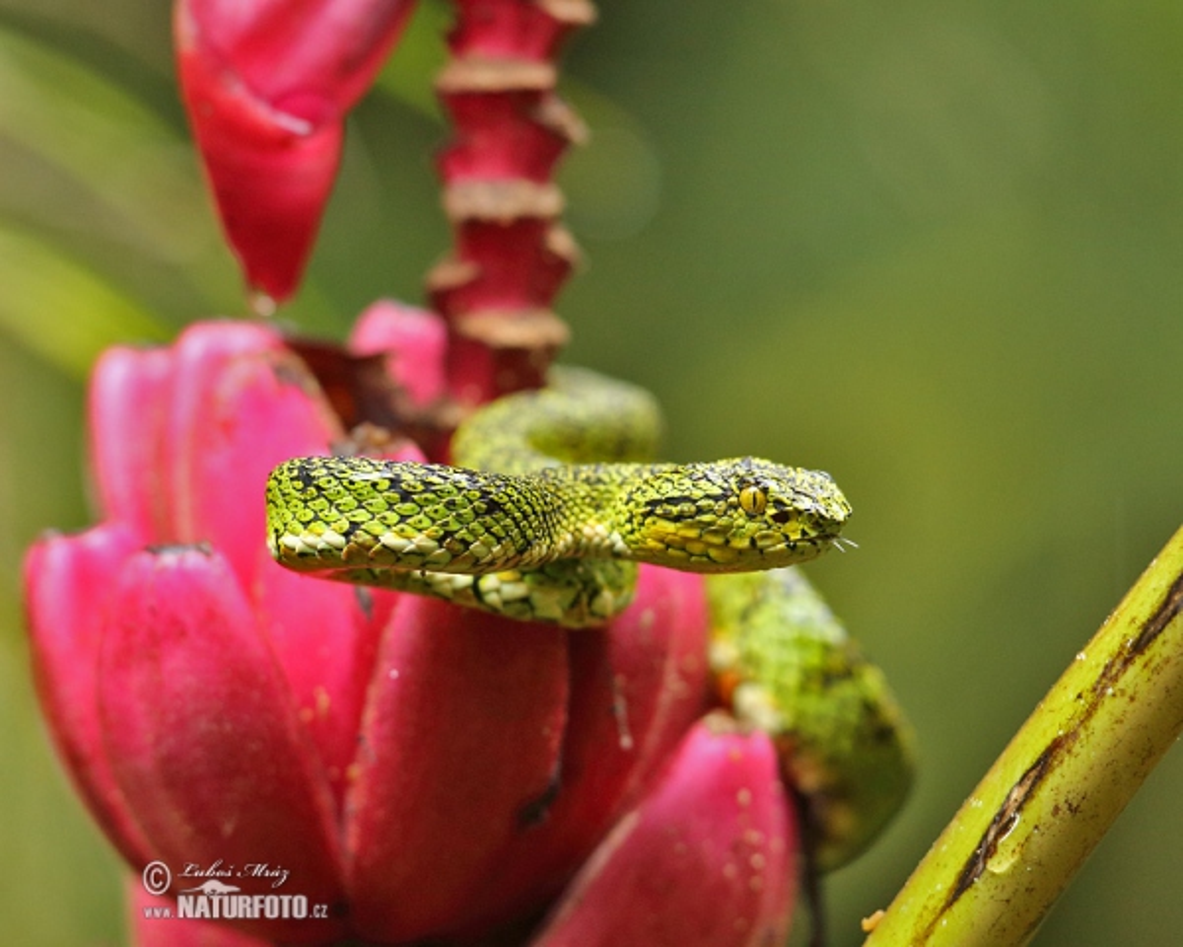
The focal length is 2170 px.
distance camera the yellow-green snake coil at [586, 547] Approx. 295 mm
